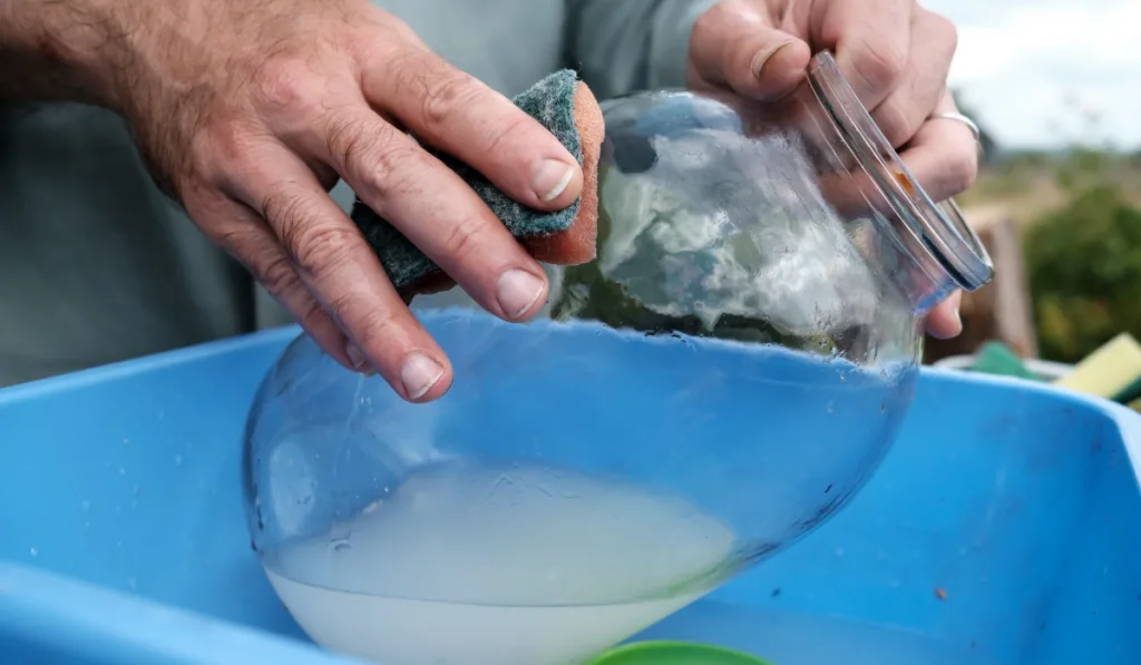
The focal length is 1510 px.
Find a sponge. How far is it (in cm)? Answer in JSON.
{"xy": [518, 218], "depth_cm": 46.7}
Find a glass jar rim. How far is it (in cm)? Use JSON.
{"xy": [901, 181], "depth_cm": 51.8}
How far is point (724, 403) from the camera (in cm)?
53.1
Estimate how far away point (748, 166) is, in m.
0.542
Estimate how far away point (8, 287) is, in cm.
68.6
